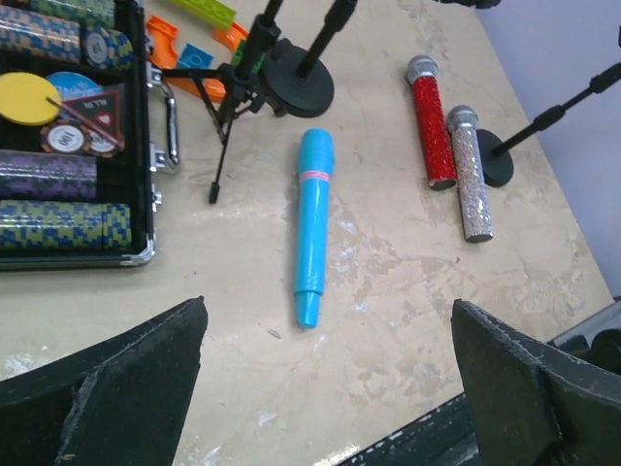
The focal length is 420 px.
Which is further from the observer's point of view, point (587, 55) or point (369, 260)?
point (587, 55)

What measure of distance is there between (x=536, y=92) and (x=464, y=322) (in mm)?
887

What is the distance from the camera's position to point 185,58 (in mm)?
472

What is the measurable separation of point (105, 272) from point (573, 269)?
0.735m

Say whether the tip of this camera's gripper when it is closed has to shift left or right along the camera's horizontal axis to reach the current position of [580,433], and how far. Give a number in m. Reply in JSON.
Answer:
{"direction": "right", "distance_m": 0.036}

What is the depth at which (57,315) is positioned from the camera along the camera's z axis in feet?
1.183

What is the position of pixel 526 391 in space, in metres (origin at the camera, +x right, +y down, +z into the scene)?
(0.044, 0.033, 0.081)

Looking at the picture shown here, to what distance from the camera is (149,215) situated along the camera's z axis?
38.2cm

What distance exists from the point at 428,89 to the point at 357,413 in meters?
0.485

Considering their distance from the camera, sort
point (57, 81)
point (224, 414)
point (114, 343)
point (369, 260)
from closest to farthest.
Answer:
point (114, 343)
point (224, 414)
point (57, 81)
point (369, 260)

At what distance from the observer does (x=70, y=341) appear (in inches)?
14.05

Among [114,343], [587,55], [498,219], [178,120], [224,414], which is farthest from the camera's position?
[587,55]

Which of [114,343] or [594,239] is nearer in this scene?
[114,343]

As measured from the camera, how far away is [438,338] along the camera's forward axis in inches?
20.45

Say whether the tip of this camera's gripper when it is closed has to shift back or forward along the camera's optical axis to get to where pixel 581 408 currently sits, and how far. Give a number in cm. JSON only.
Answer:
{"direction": "back", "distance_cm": 8.7}

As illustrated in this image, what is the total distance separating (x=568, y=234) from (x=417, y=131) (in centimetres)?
36.7

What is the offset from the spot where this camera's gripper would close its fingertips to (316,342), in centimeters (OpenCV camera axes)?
(0.1, 9.2, 30.0)

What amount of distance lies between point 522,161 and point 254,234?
22.39 inches

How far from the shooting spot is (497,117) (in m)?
0.775

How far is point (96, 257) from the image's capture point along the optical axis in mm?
357

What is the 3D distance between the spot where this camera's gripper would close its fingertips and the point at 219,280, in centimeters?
29.7

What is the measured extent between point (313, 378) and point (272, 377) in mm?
46

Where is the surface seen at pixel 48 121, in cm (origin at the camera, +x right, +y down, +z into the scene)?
(-23.4, -9.9, 39.6)

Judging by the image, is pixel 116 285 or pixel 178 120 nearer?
pixel 116 285

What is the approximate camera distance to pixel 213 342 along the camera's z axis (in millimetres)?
404

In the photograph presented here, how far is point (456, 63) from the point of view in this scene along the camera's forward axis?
780 mm

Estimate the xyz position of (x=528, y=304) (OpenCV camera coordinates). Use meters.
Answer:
(0.342, 0.112, 0.620)
